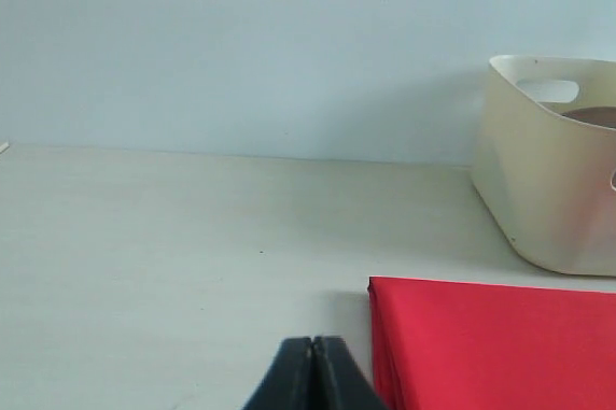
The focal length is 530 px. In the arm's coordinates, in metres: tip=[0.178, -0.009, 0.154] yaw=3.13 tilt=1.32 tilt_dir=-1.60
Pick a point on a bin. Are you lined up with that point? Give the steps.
Bin: at (559, 194)
Going straight down, the gripper lands: below the image
Offset right in the image ≈ 0.217 m
Offset up in the image ≈ 0.307 m
Image right, in the arm's axes = (cos(yaw), sin(yaw)) = (cos(3.13), sin(3.13)) = (-1.000, 0.012)
Image up, in the arm's axes = (-sin(yaw), cos(yaw)) = (-0.012, -1.000)
Move = offset right × image right + offset up × image up = 0.217 × (-1.000, 0.012) + 0.307 × (-0.012, -1.000) = (-0.221, -0.304) m
New position = tip + move = (0.178, -0.009) + (-0.221, -0.304) = (-0.043, -0.313) m
Distance to move = √((-0.221)² + (-0.304)²) = 0.376 m
Lined up (within 0.02 m)? 0.376 ≥ 0.02, so no
